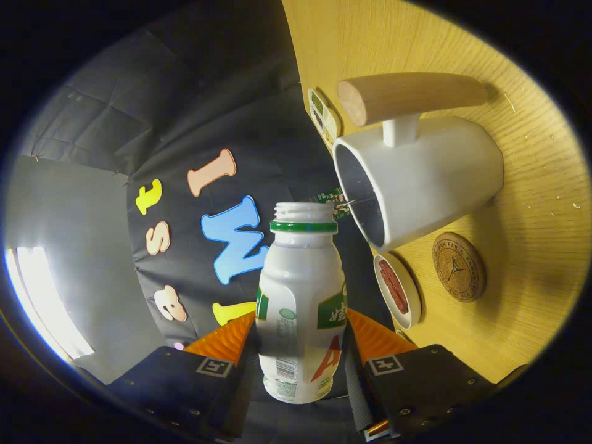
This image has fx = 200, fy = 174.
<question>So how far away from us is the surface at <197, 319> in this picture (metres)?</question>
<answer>0.86m</answer>
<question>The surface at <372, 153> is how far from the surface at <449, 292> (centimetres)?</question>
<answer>20cm</answer>
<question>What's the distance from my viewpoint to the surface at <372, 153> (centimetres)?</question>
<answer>7cm</answer>
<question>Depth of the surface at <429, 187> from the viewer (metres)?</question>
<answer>0.06m</answer>
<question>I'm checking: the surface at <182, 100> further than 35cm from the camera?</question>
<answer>yes</answer>
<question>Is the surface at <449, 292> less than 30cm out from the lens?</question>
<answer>yes</answer>
